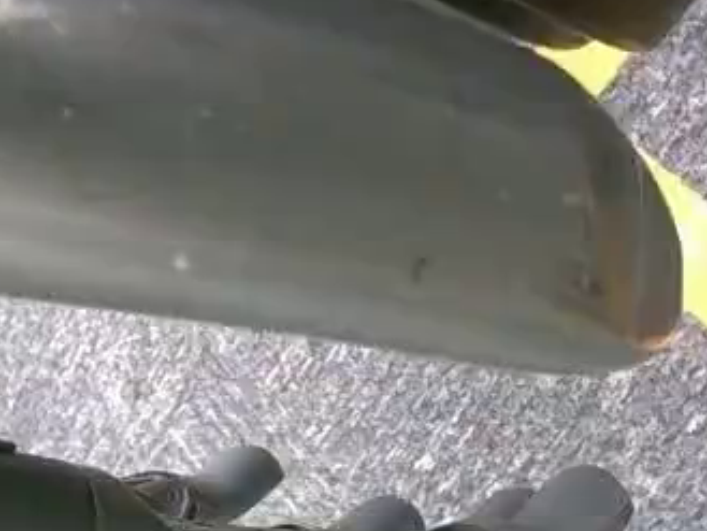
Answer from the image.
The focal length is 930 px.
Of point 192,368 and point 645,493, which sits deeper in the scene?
point 192,368
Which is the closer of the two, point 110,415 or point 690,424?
point 690,424
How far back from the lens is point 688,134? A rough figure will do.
25 in
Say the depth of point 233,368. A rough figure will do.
37 in
